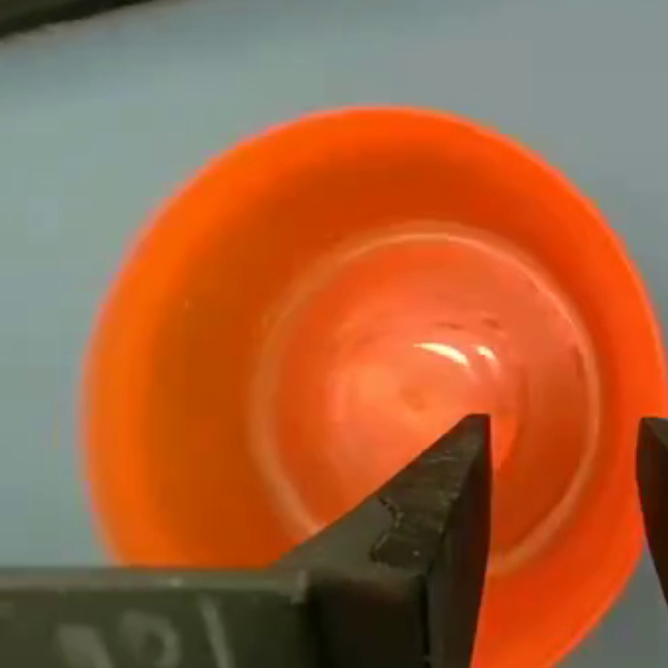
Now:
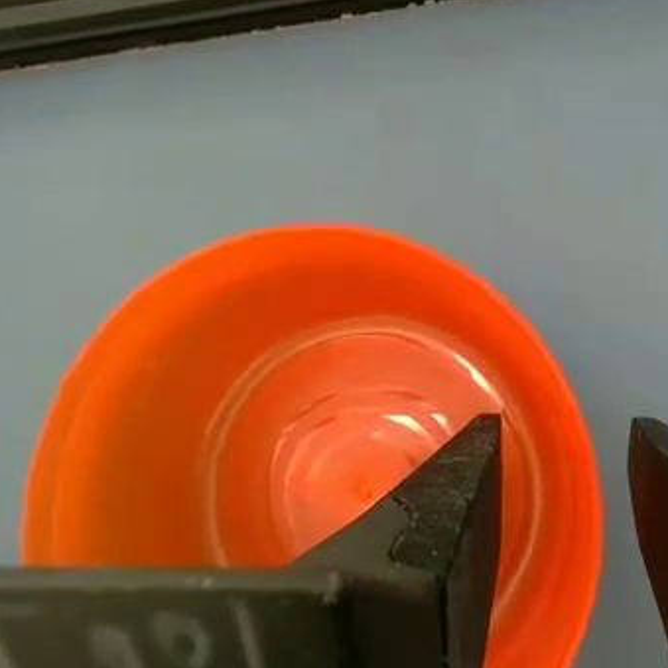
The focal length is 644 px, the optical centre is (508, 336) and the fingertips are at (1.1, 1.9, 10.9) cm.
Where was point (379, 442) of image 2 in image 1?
[436, 362]
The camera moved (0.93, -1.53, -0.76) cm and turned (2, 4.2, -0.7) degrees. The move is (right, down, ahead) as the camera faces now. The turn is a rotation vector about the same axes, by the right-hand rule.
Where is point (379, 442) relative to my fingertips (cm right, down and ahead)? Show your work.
Match in image 1: (436, 362)
Lens distortion: small
With the camera's turn undone = (436, 362) rotated by (-2, -4.2, 0.7) degrees = (387, 384)
Shift in y = 384 − 442 = -58 px
Pixels from centre = 384 − 336 = 48 px
Depth = (focal length × move down − pixels from centre × move ahead) / shift = (644 × (-1.53) − 48 × (-0.76)) / (-58) = (-985.32 − (-36.48)) / (-58) = -948.84 / (-58) = 16.4 cm
Right of the camera = (x − centre x) × depth / focal length = (379 − 508) × 16.4 / 644 = -3.3 cm
Down from the camera = (y − centre y) × depth / focal length = (442 − 336) × 16.4 / 644 = 2.7 cm
Offset = (right, down, depth) − fingertips = (-3.3, 2.7, 16.4) − (1.1, 1.9, 10.9) = (-4.4, 0.8, 5.5) cm
Is that point where the fingertips would close? no
